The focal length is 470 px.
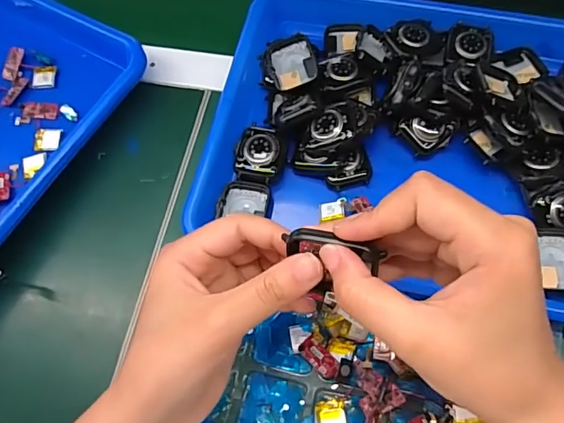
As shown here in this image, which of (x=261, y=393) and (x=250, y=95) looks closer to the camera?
(x=261, y=393)

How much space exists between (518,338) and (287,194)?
0.217m

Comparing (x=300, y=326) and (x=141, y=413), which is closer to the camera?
(x=141, y=413)

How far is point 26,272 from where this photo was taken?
39.4 cm

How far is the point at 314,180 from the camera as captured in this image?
35.9cm

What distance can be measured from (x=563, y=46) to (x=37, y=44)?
45.5cm

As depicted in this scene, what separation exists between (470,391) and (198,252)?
0.136m

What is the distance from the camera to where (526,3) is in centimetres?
95.2

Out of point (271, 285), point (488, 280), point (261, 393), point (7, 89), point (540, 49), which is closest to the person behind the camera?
point (488, 280)

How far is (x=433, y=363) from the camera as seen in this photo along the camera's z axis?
17.8 centimetres

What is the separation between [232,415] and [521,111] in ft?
0.957

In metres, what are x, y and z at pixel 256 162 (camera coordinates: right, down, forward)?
(-0.018, -0.036, 0.348)

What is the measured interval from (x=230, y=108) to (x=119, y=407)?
225 millimetres

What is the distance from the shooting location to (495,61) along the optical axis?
0.379 metres

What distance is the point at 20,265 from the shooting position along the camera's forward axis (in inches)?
15.40

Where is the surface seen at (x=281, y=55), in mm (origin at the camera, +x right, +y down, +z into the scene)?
(0, -123, 378)

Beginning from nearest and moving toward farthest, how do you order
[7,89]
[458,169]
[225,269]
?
[225,269] < [458,169] < [7,89]

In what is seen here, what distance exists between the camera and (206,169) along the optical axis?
34.4 cm

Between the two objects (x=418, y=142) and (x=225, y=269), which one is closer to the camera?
(x=225, y=269)

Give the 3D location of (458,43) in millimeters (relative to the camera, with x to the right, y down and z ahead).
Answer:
(139, -132, 368)

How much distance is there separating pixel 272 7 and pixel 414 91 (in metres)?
0.146

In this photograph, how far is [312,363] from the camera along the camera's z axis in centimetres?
30.6

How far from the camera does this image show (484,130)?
0.338 meters
